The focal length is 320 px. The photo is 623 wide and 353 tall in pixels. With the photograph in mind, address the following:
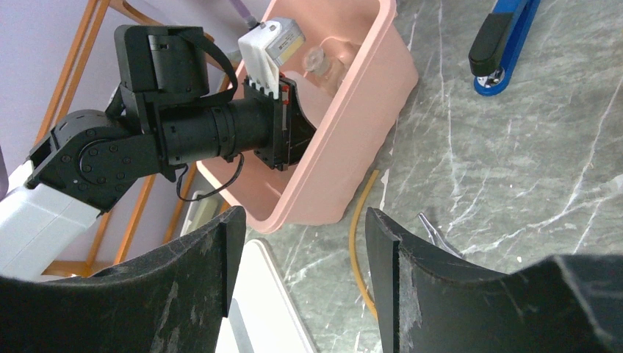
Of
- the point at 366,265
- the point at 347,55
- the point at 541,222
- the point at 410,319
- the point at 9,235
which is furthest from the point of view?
the point at 347,55

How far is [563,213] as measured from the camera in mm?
302

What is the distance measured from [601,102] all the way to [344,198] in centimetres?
28.9

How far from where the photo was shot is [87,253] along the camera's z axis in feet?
1.981

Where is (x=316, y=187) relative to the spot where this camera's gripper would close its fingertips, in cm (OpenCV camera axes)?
(0.5, -0.5, 21.9)

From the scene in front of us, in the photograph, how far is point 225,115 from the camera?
312mm

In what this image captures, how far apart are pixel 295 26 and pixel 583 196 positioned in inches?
12.41

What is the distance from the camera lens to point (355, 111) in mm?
352

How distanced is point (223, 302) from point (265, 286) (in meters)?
0.416

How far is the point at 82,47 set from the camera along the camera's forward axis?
1.705ft

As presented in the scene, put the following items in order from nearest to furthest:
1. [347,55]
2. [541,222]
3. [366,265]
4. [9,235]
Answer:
[9,235], [541,222], [366,265], [347,55]

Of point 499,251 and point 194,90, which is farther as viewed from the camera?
point 499,251

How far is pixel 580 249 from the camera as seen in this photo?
289mm

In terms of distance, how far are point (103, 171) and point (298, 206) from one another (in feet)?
0.618

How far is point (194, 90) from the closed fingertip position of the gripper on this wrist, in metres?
0.191

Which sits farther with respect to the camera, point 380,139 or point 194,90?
point 380,139

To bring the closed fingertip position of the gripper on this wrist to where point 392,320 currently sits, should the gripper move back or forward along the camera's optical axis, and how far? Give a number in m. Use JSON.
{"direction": "back", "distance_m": 0.054}

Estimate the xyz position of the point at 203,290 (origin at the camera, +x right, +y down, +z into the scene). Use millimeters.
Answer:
(-34, 34, 95)

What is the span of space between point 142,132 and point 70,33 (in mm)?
491

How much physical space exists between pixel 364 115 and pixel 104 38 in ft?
1.644

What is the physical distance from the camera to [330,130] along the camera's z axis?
0.330 meters

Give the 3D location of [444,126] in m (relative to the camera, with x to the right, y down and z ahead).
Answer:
(0.160, -0.061, 0.398)

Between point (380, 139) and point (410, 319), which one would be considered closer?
point (410, 319)

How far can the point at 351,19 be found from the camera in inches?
15.99

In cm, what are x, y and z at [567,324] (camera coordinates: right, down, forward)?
(2.7, 1.6, 3.4)

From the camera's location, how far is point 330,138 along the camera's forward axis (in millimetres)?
343

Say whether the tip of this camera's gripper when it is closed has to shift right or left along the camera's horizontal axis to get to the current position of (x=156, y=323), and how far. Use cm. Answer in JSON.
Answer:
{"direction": "left", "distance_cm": 2.9}
